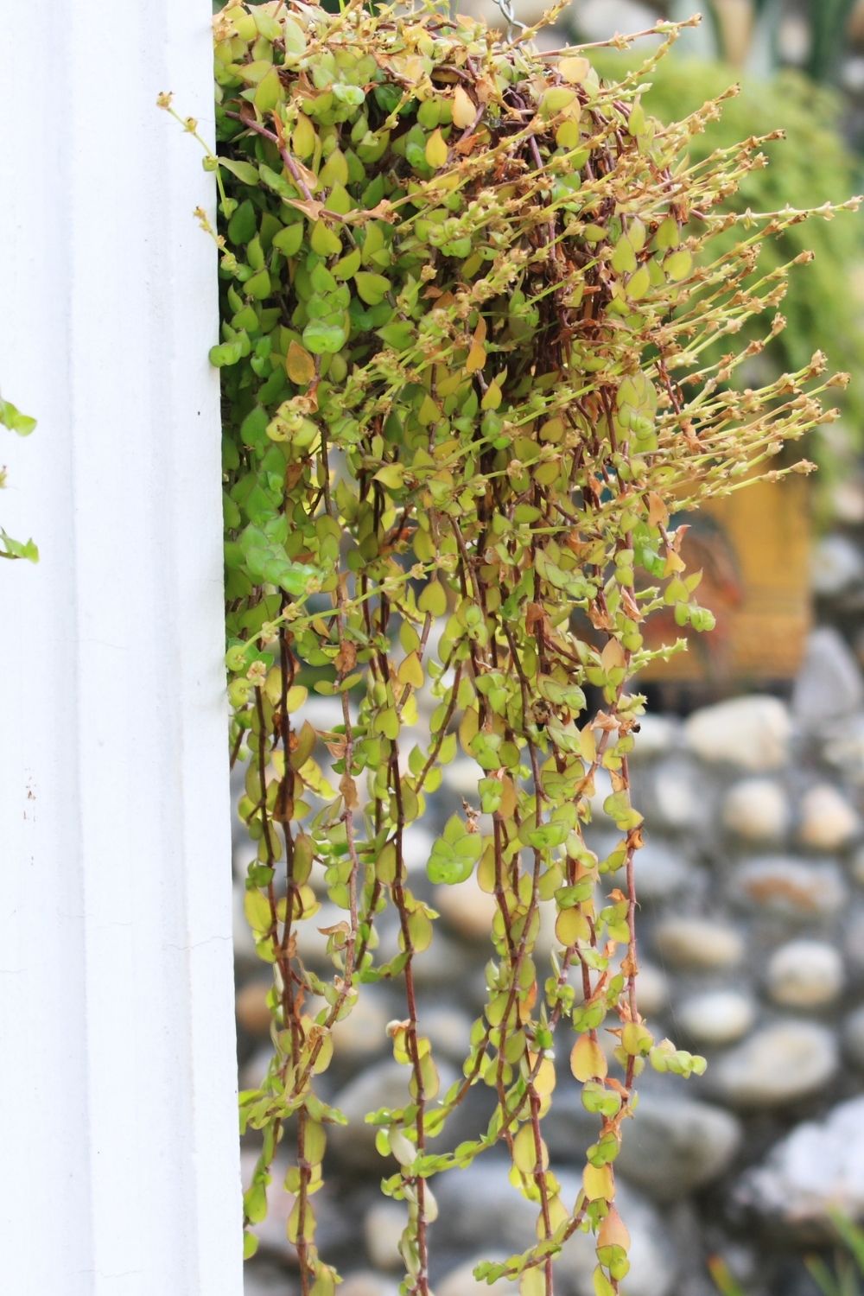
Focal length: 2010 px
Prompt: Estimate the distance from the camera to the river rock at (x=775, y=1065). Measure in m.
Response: 2.55m

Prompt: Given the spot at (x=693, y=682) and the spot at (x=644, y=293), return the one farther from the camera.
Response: the spot at (x=693, y=682)

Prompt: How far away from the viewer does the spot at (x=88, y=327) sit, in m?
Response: 1.40m

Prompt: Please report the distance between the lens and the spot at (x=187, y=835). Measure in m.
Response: 1.42m

